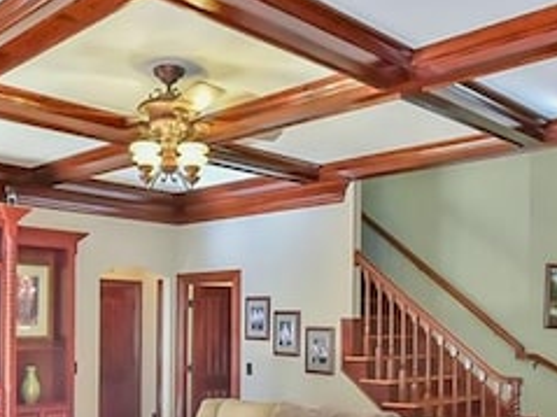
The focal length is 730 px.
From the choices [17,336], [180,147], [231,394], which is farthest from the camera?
[231,394]

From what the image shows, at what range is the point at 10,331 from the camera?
5.75m

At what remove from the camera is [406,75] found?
3774 millimetres

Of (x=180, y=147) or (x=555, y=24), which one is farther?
(x=180, y=147)

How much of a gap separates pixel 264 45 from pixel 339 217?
312cm

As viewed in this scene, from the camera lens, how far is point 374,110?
15.1 feet

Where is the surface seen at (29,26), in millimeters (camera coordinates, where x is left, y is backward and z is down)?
(1026, -3046, -728)

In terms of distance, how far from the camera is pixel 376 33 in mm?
3434

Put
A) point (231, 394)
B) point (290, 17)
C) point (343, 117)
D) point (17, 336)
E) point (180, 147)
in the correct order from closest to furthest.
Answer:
point (290, 17) → point (180, 147) → point (343, 117) → point (17, 336) → point (231, 394)

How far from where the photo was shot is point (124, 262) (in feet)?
24.0

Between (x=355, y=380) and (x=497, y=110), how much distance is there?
2.63 meters

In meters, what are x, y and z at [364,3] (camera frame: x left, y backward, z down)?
(-0.33, -3.11, -0.80)

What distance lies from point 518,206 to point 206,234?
3.13m

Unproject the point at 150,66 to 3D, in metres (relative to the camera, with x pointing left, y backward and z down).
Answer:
(0.65, -3.73, -0.69)

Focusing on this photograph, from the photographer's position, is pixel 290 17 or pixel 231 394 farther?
pixel 231 394

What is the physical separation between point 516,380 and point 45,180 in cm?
424

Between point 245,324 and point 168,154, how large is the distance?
3587 millimetres

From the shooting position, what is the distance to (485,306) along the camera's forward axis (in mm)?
7490

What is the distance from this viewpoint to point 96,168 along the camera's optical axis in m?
5.82

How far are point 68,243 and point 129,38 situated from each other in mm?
3445

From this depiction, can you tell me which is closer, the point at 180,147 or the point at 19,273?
the point at 180,147

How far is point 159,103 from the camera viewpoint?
3699 millimetres

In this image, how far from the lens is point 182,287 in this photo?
7.70 m
